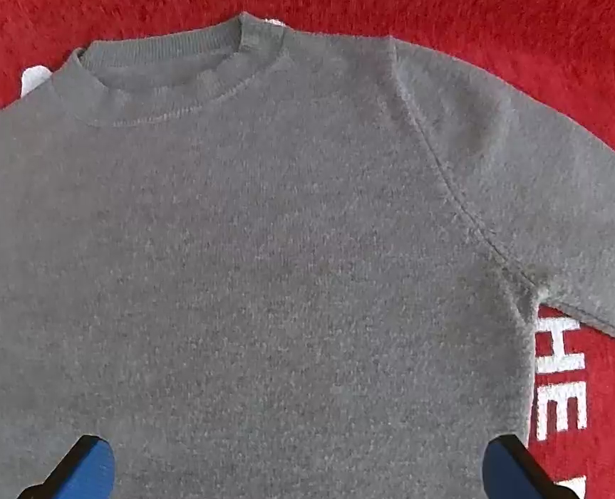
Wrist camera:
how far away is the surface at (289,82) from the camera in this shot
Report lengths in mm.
276 mm
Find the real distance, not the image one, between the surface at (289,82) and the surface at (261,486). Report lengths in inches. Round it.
9 in
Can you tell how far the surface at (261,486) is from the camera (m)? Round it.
0.18 m
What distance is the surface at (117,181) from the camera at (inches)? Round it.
10 in
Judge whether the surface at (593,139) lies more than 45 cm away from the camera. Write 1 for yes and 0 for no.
0
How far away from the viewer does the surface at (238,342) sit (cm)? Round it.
21 cm
